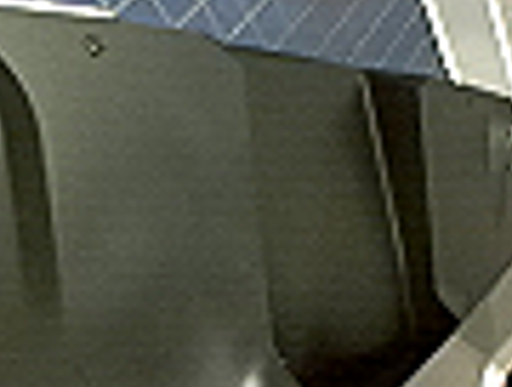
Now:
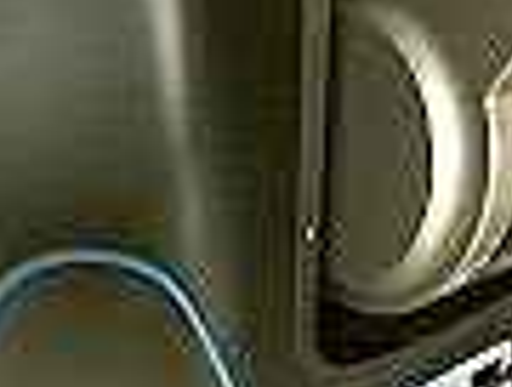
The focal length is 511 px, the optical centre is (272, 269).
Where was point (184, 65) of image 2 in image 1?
out of view
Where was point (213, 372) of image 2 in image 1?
out of view
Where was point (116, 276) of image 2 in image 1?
out of view
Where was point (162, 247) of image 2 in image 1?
out of view
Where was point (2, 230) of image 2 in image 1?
out of view
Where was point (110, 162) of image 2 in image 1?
out of view
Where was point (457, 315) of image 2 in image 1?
out of view
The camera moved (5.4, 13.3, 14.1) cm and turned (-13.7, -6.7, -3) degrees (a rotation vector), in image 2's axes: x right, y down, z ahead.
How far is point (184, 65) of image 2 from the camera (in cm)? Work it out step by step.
In image 1: out of view, so can't triangulate
Depth by eye: about 18.0 cm
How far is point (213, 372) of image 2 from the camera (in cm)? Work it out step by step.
In image 1: out of view, so can't triangulate
Depth by eye: about 22.1 cm
